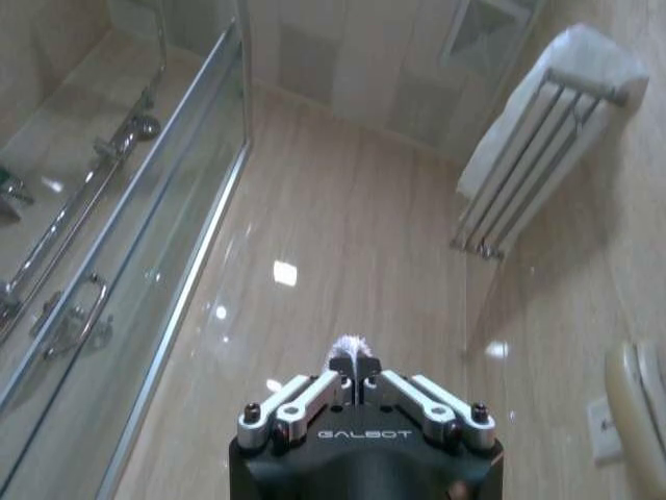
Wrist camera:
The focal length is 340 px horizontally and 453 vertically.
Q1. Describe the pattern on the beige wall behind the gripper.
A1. Faint, wood-like streaks

Q2. Please tell me the depth of the point at column 71, row 176 as seen from the camera. Reply in plain English.
A2. Roughly 1.35 meters.

Q3. Is the wall rack at pixel column 531, row 146 nearer the camera than the point at column 507, row 267 is? (yes/no)
A3. Yes

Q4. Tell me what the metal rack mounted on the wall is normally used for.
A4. Holding towels

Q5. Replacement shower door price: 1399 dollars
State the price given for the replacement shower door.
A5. 1399 dollars

Q6. The point at column 270, row 305 and the point at column 406, row 58: which of them is farther from the lens? Reply in plain English.
A6. The point at column 406, row 58, I'd say.

Q7. I'm wondering how far the point at column 406, row 58 is from the wall rack at pixel column 531, row 146. Reply in plain English.
A7. They're about 0.81 meters apart.

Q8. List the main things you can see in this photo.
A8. A black and silver gripper, a glass shower enclosure with metal fittings, a metal rack holding something white, and shiny beige walls are in view.

